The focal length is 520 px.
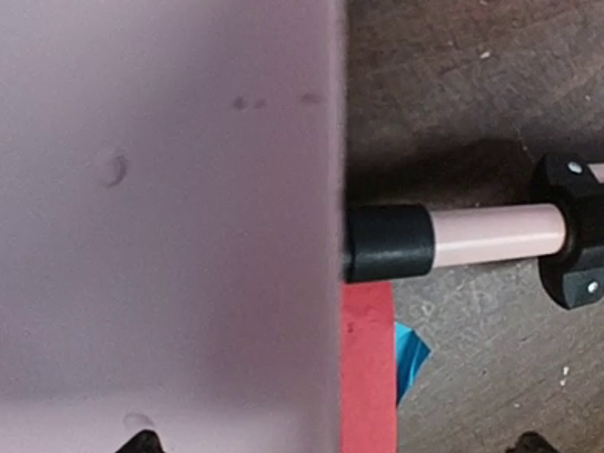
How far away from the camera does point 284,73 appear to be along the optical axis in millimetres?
96

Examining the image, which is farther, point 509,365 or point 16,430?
point 509,365

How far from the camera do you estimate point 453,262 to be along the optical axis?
0.16 m

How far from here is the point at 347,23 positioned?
7.53 inches

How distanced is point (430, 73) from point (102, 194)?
144mm

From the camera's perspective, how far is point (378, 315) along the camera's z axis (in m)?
0.20

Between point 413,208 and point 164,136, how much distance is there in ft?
0.28

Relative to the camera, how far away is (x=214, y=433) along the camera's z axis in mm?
117

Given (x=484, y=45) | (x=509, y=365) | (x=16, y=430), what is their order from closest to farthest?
1. (x=16, y=430)
2. (x=484, y=45)
3. (x=509, y=365)

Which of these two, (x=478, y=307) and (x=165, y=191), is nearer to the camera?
(x=165, y=191)

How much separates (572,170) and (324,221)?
13.3cm

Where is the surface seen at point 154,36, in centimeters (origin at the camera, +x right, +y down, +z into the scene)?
(-3.1, -3.9, 10.0)

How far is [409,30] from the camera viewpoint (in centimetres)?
19.6

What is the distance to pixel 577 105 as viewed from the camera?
0.22m

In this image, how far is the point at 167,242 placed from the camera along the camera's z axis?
0.11 metres

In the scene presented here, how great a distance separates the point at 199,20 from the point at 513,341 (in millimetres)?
199

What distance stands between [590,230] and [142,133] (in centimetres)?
14.6

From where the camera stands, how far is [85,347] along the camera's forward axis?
0.385 ft

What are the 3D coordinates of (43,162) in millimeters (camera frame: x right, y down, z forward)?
(-59, -14, 109)

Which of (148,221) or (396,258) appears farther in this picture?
(396,258)

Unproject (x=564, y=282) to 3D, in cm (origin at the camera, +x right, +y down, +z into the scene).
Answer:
(9.7, 2.2, 17.4)

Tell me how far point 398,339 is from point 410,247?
70 mm

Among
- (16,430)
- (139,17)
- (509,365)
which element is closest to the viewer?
(139,17)
